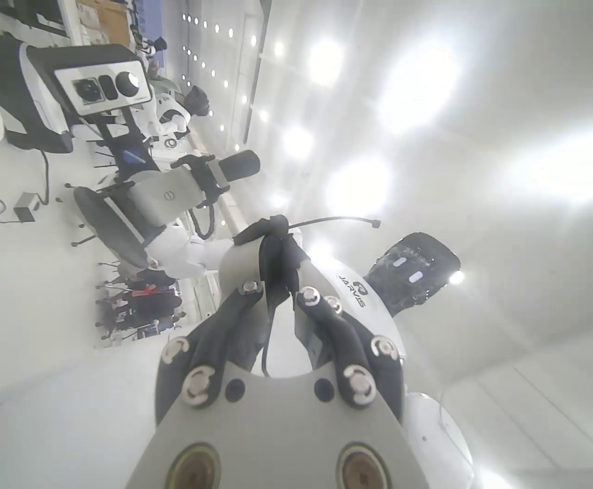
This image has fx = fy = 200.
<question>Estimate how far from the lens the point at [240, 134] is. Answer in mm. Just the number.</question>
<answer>5709</answer>
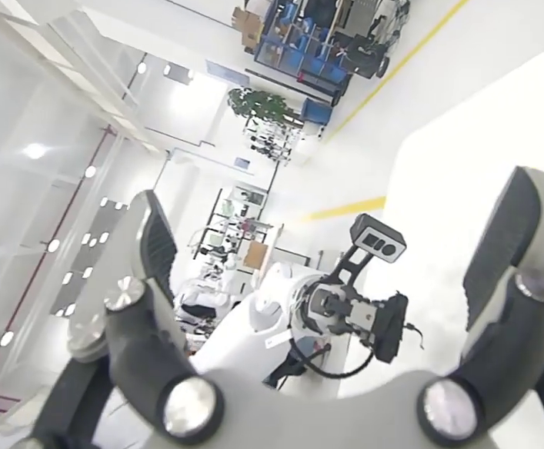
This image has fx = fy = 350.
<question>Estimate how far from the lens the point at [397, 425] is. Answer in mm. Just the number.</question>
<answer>60</answer>
